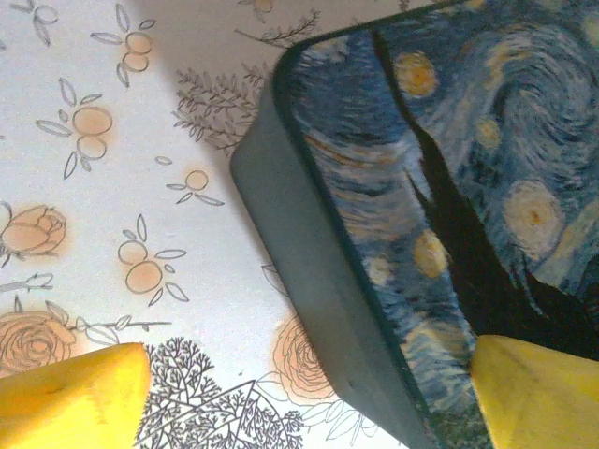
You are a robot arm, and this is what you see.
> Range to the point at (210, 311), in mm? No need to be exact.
143 mm
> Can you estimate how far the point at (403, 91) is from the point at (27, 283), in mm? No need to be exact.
135 mm
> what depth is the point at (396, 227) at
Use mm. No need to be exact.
89 mm
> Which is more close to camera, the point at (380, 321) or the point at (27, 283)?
The point at (380, 321)
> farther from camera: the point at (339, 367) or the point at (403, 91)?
The point at (339, 367)
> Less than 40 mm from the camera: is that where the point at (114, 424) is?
No
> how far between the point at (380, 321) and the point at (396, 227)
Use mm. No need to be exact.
23 mm
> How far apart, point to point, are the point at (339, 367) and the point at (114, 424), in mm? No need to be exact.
77 mm
